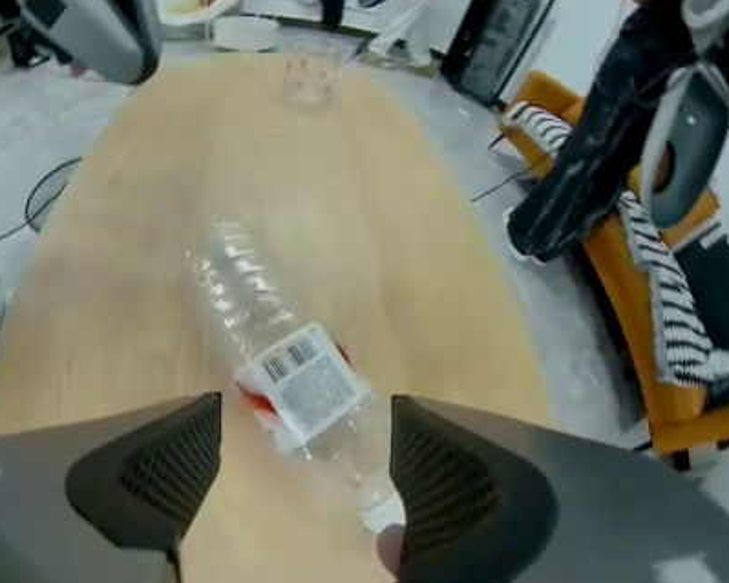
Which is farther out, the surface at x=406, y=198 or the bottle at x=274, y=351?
The surface at x=406, y=198
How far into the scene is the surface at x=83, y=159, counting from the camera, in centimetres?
About 19.8 cm
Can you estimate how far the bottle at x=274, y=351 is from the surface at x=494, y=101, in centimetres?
About 268.7 cm
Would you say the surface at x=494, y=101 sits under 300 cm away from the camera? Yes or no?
Yes
